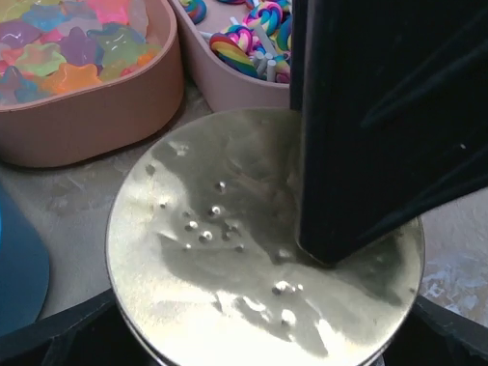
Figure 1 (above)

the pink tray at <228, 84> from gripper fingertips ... 84 mm
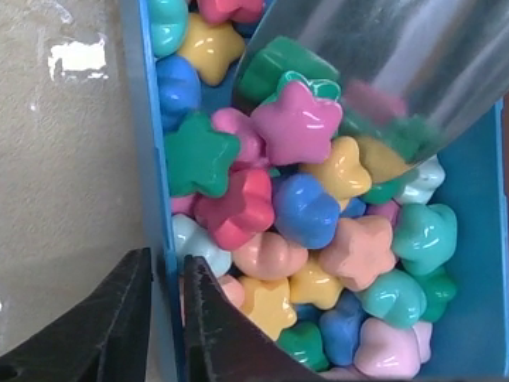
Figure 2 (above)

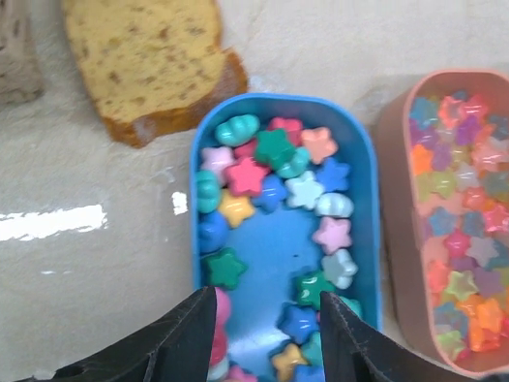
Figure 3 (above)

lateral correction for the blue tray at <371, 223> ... right
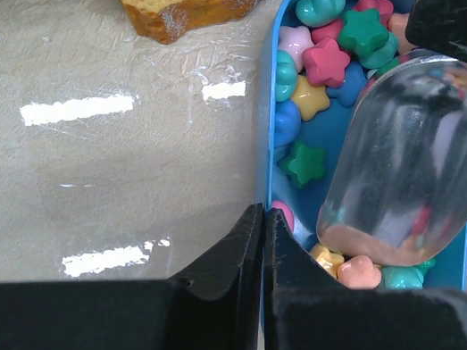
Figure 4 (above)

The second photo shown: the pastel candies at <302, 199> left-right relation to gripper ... right
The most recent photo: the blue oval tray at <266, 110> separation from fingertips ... 45 mm
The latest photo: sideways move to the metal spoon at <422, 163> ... 62 mm to the right
